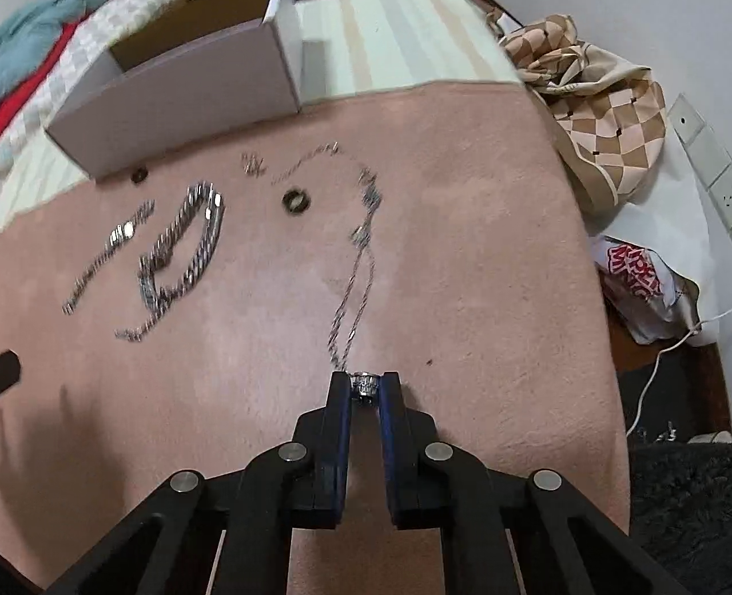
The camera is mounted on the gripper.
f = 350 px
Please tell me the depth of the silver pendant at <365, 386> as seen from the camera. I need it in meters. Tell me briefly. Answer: Maybe 0.129 metres.
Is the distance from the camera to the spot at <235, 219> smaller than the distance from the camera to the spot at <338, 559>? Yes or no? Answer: no
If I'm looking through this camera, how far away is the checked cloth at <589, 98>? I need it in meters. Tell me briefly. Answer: I'd estimate 0.483 metres.
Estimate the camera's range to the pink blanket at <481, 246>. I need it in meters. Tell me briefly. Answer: 0.151 metres, roughly.
